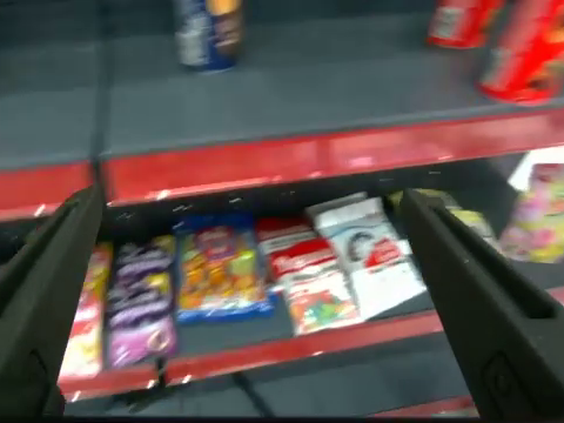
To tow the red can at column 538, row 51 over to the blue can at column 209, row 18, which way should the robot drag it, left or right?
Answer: left
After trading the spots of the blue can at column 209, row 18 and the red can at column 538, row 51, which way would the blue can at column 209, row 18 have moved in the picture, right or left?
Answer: right
